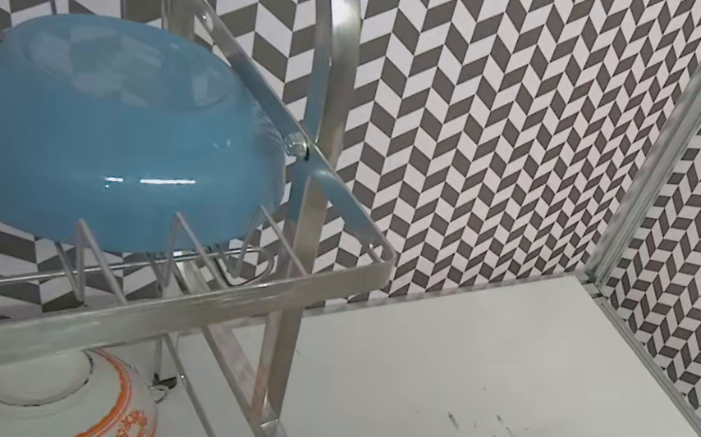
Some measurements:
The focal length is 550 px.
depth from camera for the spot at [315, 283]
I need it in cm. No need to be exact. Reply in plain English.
Around 19 centimetres.
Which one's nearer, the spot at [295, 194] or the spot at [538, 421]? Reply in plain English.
That would be the spot at [295, 194].
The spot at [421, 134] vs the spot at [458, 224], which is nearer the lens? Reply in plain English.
The spot at [421, 134], it seems.
